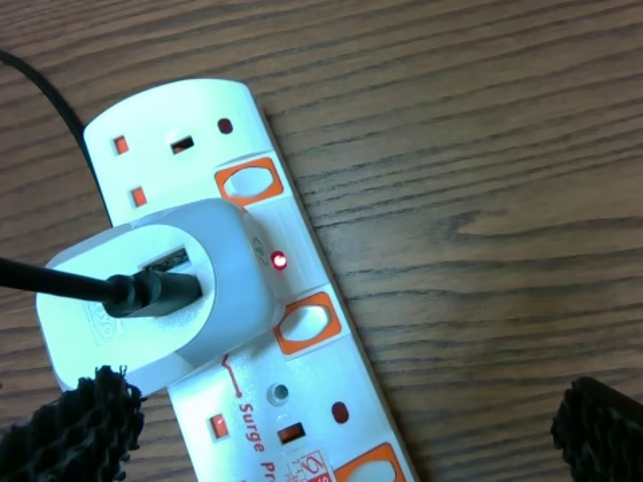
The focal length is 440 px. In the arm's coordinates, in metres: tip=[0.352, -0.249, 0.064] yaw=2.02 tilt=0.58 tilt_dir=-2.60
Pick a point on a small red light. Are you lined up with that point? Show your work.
Small red light: at (279, 259)
Spot straight below the gripper: (367, 365)
Offset right in the picture ≈ -0.031 m
Offset up in the picture ≈ 0.036 m
Picture right, in the arm's axes = (cos(yaw), sin(yaw)) = (cos(2.02), sin(2.02)) = (-0.434, 0.901)
Picture up, in the arm's axes = (-sin(yaw), cos(yaw)) = (-0.901, -0.434)
Move = offset right · picture right + offset up · picture up = -0.031 · (-0.434, 0.901) + 0.036 · (-0.901, -0.434) = (-0.019, -0.044) m
Target = tip + move = (0.352, -0.249) + (-0.019, -0.044) = (0.333, -0.293) m
Distance to move = √((-0.019)² + (-0.044)²) = 0.048 m
Lined up (within 0.02 m)? 0.048 ≥ 0.02, so no
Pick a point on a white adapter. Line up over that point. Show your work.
White adapter: at (164, 346)
Spot straight below the gripper: (367, 365)
Offset right in the picture ≈ -0.052 m
Offset up in the picture ≈ 0.009 m
Picture right, in the arm's axes = (cos(yaw), sin(yaw)) = (cos(2.02), sin(2.02)) = (-0.434, 0.901)
Picture up, in the arm's axes = (-sin(yaw), cos(yaw)) = (-0.901, -0.434)
Move = offset right · picture right + offset up · picture up = -0.052 · (-0.434, 0.901) + 0.009 · (-0.901, -0.434) = (0.014, -0.051) m
Target = tip + move = (0.352, -0.249) + (0.014, -0.051) = (0.366, -0.300) m
Distance to move = √(0.014² + (-0.051)²) = 0.053 m
Lined up to begin with (within 0.02 m)? 0.053 ≥ 0.02, so no
